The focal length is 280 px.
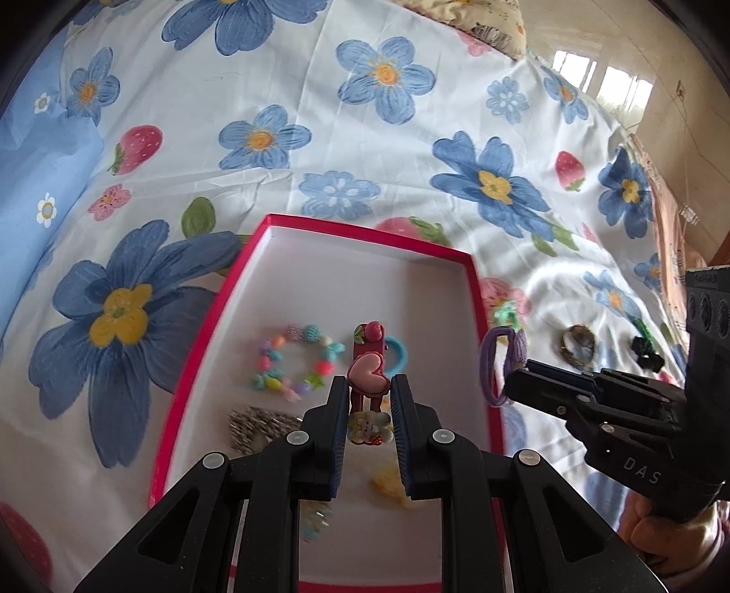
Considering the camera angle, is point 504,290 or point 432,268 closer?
point 432,268

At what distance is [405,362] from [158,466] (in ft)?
0.618

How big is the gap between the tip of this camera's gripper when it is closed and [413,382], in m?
0.084

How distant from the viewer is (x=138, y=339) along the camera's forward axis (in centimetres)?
18.1

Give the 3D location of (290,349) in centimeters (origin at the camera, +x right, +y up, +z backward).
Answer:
(-5.8, -2.8, -20.2)

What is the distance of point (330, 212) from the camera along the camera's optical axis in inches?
13.89

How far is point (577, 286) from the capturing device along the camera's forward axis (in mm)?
361

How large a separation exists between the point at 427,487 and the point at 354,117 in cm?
48.4

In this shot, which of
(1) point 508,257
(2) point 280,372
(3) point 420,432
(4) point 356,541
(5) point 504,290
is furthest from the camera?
(1) point 508,257

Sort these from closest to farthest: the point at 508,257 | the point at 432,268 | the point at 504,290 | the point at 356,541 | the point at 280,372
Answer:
the point at 356,541 < the point at 280,372 < the point at 432,268 < the point at 504,290 < the point at 508,257

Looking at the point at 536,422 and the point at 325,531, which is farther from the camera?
the point at 536,422

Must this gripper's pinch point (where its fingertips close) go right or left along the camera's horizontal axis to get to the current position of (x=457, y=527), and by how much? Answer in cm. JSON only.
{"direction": "right", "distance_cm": 2.0}

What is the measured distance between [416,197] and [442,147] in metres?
0.158

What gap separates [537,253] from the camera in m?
0.374

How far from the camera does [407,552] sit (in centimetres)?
12.9

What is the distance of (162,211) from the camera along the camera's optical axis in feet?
0.920

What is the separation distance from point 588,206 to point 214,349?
84.6 cm

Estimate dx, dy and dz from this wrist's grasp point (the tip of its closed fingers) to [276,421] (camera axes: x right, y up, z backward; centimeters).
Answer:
(-6.0, -3.6, -3.5)

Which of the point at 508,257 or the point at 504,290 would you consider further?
the point at 508,257

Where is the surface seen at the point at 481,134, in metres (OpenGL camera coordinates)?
(0.221, 0.352, -0.442)

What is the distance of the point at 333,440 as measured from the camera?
80mm

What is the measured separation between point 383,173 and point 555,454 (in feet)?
1.419

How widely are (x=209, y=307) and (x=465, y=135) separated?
51.4cm

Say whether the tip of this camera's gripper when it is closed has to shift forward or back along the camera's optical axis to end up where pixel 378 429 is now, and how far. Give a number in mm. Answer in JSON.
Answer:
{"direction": "back", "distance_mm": 18}

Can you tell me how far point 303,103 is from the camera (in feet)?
1.133

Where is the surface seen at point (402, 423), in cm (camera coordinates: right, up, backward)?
(1.1, -3.7, -8.8)

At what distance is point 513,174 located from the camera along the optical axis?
50.3cm
